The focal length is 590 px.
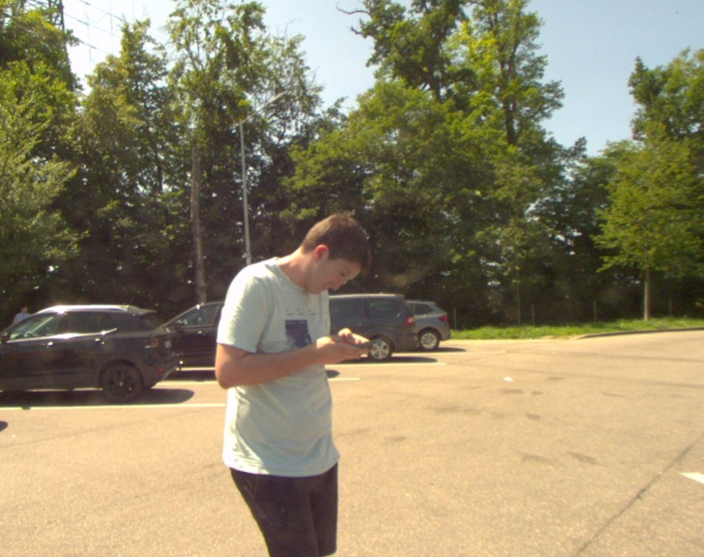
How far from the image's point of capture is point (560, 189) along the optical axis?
128 ft

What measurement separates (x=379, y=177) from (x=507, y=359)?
46.1 feet

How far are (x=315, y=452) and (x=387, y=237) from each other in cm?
2678

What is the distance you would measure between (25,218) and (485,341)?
15353mm

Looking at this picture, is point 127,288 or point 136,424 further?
point 127,288

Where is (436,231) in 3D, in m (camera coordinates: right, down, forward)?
(3.70, -2.17, 29.35)

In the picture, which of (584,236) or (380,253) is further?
(584,236)

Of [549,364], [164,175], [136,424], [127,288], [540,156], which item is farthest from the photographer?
[540,156]

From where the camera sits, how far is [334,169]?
1232 inches

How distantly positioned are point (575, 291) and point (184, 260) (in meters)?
23.4

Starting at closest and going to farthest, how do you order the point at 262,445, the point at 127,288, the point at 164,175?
the point at 262,445, the point at 127,288, the point at 164,175

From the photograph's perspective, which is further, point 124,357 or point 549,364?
point 549,364

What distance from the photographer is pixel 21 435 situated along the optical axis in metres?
7.15

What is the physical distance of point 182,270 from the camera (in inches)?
1041

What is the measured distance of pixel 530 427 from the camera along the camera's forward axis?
7.87 m

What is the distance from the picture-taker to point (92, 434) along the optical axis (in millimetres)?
7229

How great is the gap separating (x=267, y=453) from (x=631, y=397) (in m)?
9.64

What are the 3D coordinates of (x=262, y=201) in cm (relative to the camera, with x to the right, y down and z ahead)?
(-444, -363, 2786)

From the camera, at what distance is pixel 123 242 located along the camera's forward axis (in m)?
21.5

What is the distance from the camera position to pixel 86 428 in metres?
7.55

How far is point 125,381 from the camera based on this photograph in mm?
9204

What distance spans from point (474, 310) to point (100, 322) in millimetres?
26421

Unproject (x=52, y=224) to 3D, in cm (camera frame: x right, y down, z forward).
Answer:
(-959, -176, 1763)
